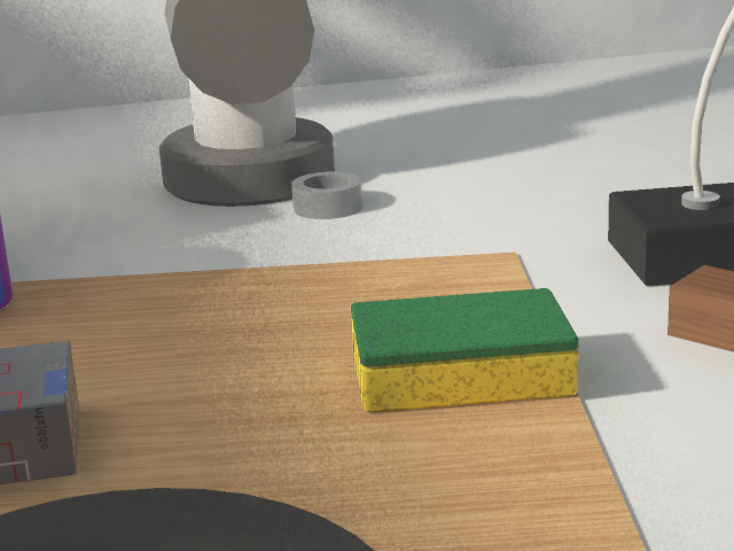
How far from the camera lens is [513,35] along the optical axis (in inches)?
50.68

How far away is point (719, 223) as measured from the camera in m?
0.732

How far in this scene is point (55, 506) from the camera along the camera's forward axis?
0.510 m

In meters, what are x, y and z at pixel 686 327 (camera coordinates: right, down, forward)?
(0.165, 0.027, 0.667)

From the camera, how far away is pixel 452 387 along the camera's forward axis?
0.603 meters

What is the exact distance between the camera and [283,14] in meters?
0.880

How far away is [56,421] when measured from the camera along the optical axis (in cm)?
55.6

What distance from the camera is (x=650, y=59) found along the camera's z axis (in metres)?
1.304

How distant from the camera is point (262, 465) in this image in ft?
1.856

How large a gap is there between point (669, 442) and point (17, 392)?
284 mm

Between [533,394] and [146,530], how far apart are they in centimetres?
19.9

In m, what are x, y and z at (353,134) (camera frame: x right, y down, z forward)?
(-0.011, -0.116, 1.082)

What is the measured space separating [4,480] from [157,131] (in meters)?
0.599

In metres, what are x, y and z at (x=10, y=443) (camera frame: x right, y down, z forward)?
(-0.150, 0.071, 0.555)

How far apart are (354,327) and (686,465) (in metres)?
0.170

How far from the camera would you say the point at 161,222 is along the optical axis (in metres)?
0.891
